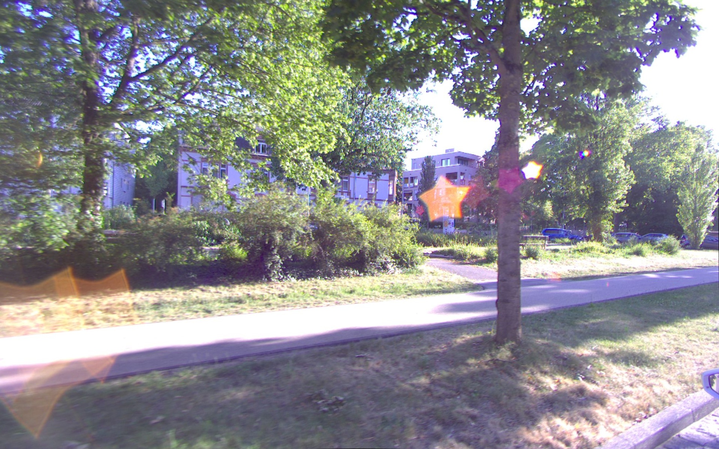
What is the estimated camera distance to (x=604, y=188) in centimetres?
3026

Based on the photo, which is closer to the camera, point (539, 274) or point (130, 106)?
point (130, 106)

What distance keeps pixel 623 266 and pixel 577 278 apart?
5.03 meters

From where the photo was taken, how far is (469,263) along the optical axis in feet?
36.9

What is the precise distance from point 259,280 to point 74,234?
3.59 meters

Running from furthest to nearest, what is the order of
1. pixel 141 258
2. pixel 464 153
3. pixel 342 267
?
pixel 464 153
pixel 342 267
pixel 141 258

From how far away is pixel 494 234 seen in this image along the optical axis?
13.6 ft

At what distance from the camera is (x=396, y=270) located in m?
9.37

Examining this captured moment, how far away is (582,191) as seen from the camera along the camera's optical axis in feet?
105

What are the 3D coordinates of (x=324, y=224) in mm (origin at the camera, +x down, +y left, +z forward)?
(-57, 942, 9126)

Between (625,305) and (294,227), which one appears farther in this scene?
(294,227)

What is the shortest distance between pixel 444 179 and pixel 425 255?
216ft

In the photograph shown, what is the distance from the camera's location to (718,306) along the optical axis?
705 centimetres

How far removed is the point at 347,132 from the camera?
25.8 ft

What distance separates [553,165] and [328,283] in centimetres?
2958

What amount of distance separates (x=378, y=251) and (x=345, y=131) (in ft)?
12.3

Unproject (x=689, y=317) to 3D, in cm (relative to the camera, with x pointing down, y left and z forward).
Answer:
(140, -528, 594)

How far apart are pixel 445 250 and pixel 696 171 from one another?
91.3ft

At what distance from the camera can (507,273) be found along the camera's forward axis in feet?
13.4

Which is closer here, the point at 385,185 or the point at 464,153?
the point at 385,185

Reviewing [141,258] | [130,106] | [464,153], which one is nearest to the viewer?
[130,106]

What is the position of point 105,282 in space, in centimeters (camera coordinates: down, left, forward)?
(89, 434, 622)

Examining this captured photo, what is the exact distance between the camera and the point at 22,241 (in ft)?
21.6
